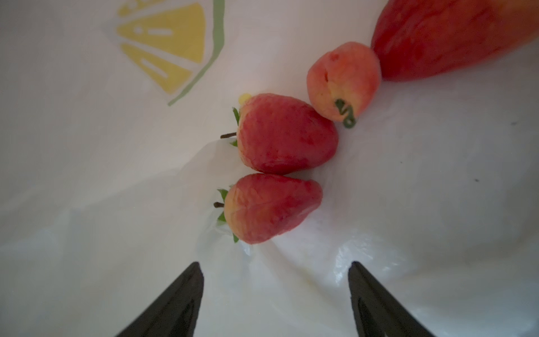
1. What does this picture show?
Several reddish fruits lie on a white surface with a printed citrus slice, above two dark gripper fingers.
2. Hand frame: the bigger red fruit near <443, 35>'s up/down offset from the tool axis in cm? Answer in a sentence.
Shift 9.6 cm up to line up.
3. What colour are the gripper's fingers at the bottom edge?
Black
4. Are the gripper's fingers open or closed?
Open
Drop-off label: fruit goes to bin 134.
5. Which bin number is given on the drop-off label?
The label gives bin 134.
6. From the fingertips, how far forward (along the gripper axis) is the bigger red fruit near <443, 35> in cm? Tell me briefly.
Still 2.7 cm.
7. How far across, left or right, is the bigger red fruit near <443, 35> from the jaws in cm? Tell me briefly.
6.8 cm to the right, approximately.
